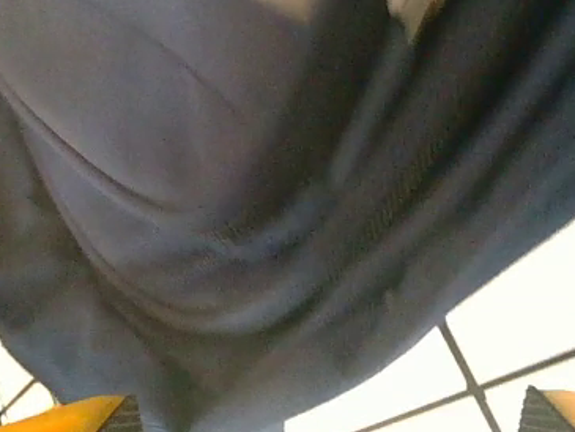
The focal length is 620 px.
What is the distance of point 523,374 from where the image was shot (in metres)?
0.162

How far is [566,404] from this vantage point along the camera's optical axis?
0.266 feet

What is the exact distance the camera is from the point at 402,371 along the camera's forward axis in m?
0.191

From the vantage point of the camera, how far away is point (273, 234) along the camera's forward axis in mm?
165

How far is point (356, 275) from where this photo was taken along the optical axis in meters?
0.154

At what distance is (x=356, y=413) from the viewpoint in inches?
8.15

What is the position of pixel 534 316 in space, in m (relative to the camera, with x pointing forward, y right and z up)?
(0.157, 0.063, -0.026)

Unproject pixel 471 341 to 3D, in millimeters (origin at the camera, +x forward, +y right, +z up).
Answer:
(172, 51, -35)

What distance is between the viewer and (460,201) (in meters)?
0.135

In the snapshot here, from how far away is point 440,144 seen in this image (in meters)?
0.134

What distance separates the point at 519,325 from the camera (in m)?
0.161
